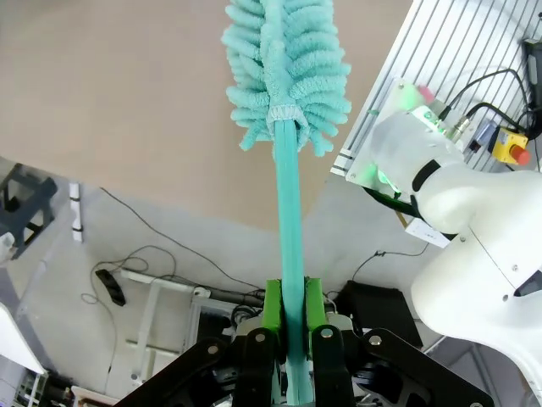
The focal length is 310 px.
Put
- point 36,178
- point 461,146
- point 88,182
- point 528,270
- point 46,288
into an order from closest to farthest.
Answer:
point 528,270, point 88,182, point 461,146, point 36,178, point 46,288

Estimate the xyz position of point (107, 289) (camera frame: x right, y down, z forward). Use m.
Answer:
(-1.173, 0.565, 1.882)

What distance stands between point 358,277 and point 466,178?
1648 millimetres

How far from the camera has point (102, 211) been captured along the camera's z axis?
1.544 metres

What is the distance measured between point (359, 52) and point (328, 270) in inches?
63.63

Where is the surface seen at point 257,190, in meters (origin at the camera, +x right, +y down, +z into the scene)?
(-0.027, -0.029, 0.488)

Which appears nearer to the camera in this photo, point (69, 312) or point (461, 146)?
point (461, 146)

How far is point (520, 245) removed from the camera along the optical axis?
26.1cm

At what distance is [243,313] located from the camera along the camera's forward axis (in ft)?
5.969

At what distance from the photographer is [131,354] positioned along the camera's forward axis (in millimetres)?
2500

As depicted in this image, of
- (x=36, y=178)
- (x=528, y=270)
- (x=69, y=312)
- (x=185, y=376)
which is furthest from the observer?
(x=69, y=312)

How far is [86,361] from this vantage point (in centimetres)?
271.4

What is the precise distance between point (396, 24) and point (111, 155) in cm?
46.1

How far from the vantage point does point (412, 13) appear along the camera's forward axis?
1.455 ft

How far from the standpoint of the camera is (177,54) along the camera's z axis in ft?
1.164

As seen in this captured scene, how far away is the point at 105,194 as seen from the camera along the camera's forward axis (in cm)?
148.5

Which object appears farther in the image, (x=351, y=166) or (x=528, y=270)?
(x=351, y=166)

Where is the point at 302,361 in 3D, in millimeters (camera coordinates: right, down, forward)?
(12, 68, 125)

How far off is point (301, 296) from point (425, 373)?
0.063m

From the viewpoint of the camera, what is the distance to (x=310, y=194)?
49.8cm

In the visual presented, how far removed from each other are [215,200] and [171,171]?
8.6 centimetres

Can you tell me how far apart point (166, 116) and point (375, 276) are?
1817 mm

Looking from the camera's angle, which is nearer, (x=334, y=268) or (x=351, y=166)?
(x=351, y=166)
